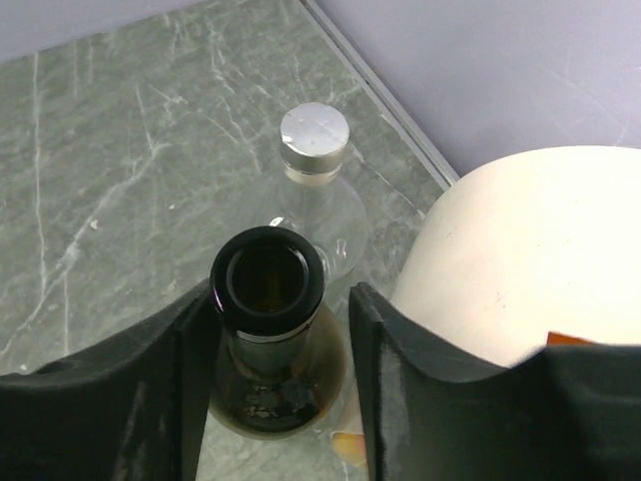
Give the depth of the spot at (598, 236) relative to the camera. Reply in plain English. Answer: Seen from the camera, the spot at (598, 236) lies at a depth of 18.5 cm.
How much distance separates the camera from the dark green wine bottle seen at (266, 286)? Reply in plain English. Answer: The z-distance from the camera to the dark green wine bottle seen at (266, 286) is 12.4 cm.
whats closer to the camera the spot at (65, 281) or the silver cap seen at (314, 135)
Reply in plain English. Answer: Of the spot at (65, 281) and the silver cap seen at (314, 135), the shallower in depth is the silver cap seen at (314, 135).
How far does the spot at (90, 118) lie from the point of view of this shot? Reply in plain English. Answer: The spot at (90, 118) is at a depth of 47.1 cm.
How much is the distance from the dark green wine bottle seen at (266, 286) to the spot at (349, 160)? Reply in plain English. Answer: Measured in 3D, the distance from the dark green wine bottle seen at (266, 286) to the spot at (349, 160) is 37.4 cm.
